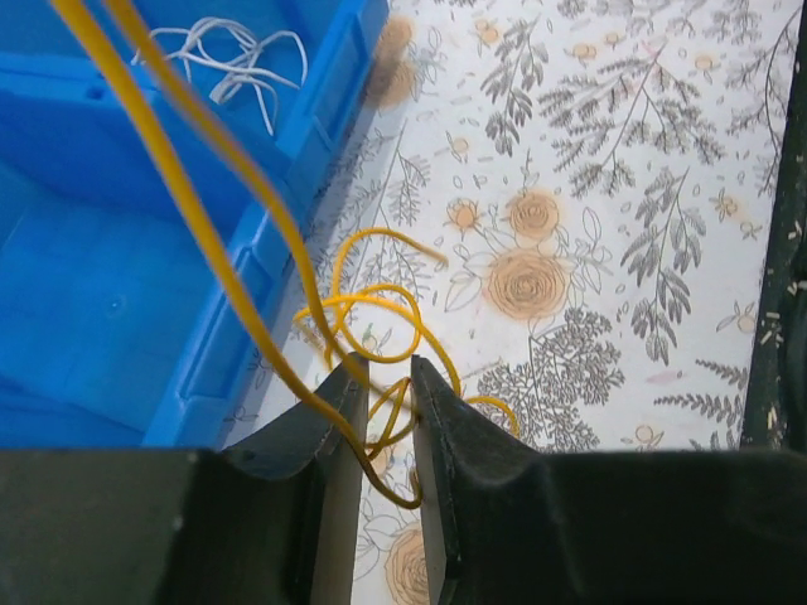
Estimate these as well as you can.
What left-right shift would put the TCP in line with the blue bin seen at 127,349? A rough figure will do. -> That's 16 centimeters to the left.
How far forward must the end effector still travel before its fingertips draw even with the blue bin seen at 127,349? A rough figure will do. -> Looks like 8 centimeters.
